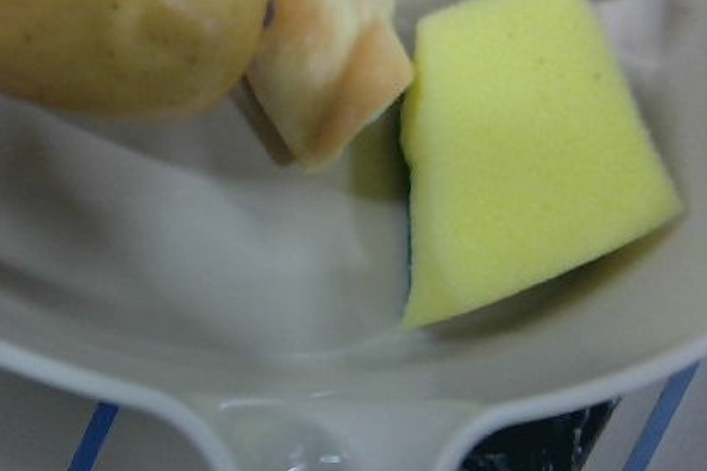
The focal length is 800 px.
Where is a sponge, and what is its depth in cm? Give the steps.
Location: (536, 166)
Edges: (440, 10), (549, 278)
Size in pixels = √((549 - 440)² + (278 - 10)²) = 289 px
Real size ≈ 6.7 cm
Depth = focal length × real size / size in pixels = 800 × 6.7 / 289 = 18.5 cm
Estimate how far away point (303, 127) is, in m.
0.185
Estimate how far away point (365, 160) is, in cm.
19.6
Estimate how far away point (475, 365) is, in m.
0.168
